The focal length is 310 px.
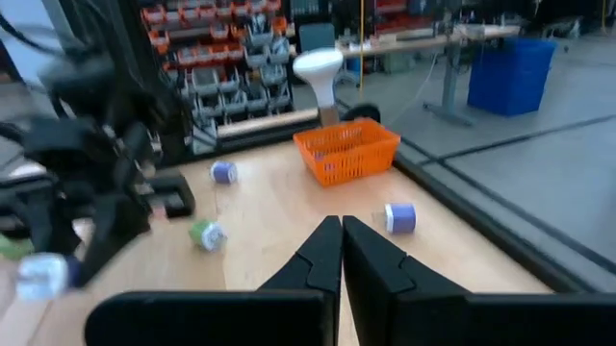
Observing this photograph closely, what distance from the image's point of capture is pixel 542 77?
266.2 centimetres

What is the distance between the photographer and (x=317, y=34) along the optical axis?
217.0 centimetres

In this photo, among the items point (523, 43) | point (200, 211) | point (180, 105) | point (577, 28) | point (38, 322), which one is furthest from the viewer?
point (577, 28)

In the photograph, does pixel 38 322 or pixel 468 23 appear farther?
pixel 468 23

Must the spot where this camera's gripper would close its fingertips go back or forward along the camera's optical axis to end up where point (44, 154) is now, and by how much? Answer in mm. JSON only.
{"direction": "forward", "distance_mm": 150}

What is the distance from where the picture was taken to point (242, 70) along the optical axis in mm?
2167

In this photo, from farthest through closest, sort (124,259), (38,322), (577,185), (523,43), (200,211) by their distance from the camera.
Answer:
(523,43)
(577,185)
(200,211)
(124,259)
(38,322)

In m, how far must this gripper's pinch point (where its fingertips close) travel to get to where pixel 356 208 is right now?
0.346

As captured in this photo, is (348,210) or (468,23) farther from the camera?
(468,23)

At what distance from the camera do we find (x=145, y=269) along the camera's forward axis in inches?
14.86

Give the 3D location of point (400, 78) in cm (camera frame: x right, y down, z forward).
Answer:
(124.7, -134.0, 424.9)

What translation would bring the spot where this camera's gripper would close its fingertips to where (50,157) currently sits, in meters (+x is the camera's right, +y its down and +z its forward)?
(-0.231, -0.035, 0.155)

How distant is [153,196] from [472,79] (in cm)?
329.0

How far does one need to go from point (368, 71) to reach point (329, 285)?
4790 mm

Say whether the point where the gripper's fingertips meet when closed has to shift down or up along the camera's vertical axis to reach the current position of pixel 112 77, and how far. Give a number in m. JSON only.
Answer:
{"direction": "up", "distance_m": 0.117}

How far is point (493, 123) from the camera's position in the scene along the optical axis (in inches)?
106.34

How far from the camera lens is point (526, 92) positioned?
2.688m

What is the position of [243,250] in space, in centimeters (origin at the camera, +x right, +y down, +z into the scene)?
(-8.3, 9.2, 39.3)

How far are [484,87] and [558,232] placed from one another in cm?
179.0

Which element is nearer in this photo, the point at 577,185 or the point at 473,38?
the point at 577,185

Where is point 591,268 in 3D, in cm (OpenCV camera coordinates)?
(117.9, 38.3, 129.8)

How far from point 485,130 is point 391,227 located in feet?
8.662

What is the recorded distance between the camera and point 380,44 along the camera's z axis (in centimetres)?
228.8

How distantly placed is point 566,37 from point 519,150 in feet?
12.963

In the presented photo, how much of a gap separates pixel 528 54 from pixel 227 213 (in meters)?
2.953

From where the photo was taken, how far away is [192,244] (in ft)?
1.349

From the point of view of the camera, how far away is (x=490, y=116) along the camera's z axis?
9.312 feet
